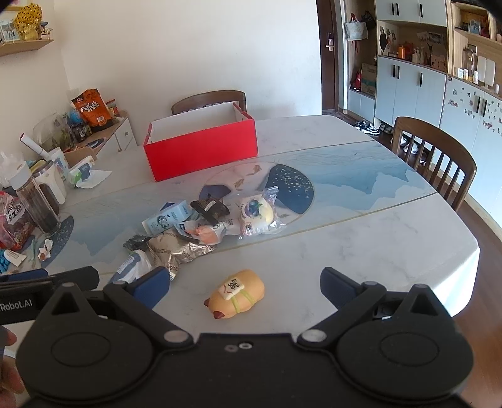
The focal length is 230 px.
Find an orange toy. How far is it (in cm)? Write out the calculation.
Position in the image: (237, 293)
Edges: (213, 316), (258, 276)
Size in pixels = √((258 - 213)² + (316 - 276)²) = 60 px
True size ≈ 7.4 cm
Depth = focal length · true size / size in pixels = 230 · 7.4 / 60 = 28.4 cm
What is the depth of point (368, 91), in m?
2.334
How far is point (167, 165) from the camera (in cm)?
55.3
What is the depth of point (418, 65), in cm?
141.9
